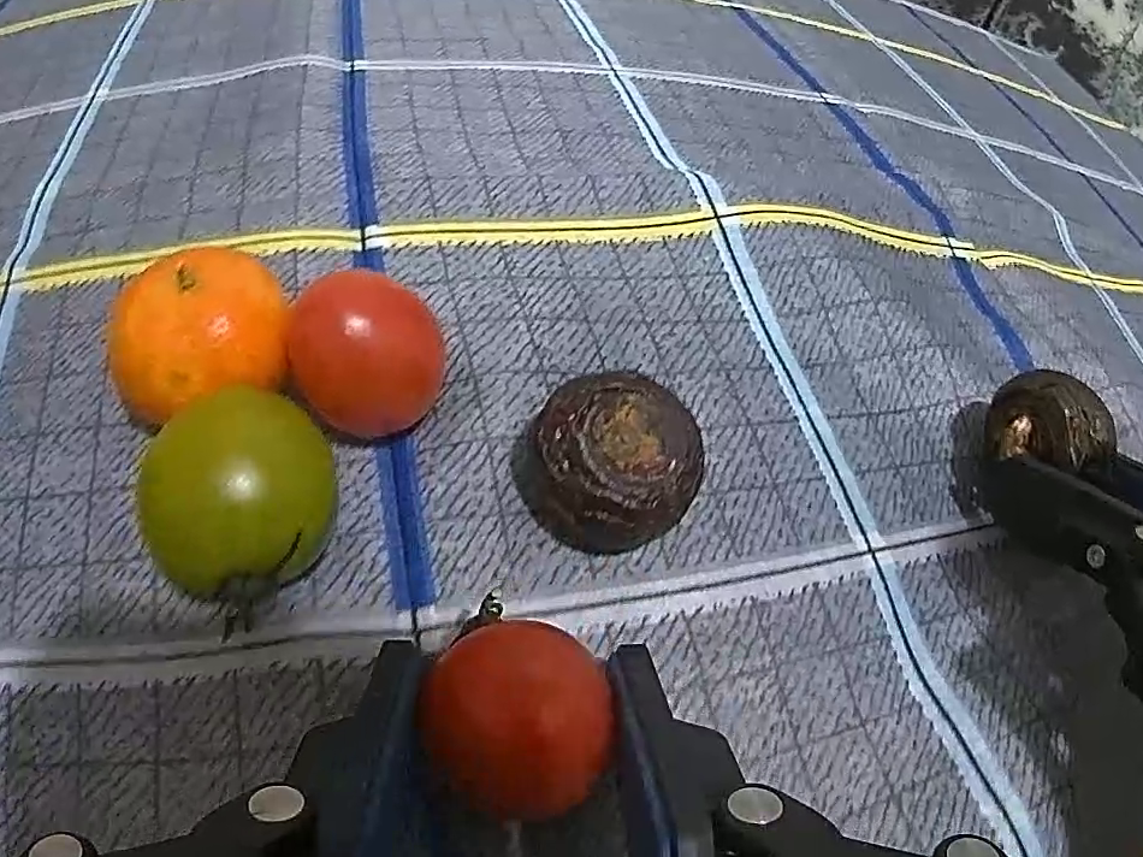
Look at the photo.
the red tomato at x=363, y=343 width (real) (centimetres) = 3.0
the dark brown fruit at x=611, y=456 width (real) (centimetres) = 3.3
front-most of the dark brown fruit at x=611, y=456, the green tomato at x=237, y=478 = green tomato
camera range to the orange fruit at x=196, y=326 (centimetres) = 13.1
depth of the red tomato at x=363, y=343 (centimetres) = 13.5
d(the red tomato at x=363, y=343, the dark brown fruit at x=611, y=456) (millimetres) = 51
